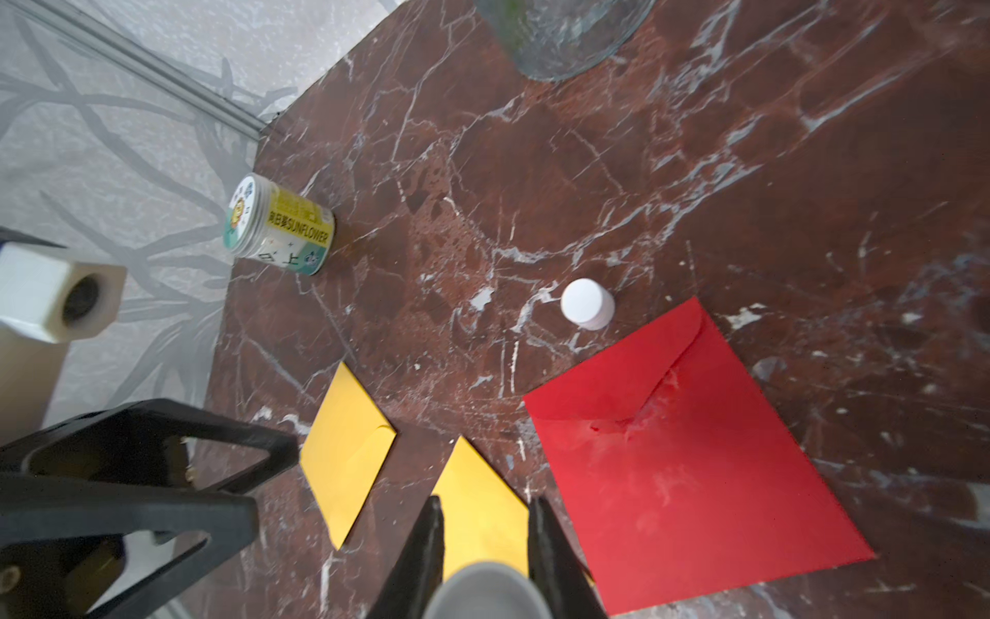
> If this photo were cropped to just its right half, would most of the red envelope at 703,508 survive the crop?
yes
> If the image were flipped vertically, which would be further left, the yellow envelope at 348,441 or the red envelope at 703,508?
the yellow envelope
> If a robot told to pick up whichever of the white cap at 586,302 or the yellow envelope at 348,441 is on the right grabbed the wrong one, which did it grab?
the yellow envelope
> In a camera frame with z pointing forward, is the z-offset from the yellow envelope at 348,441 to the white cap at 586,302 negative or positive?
negative
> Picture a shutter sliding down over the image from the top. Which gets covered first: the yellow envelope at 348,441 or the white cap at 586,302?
the white cap
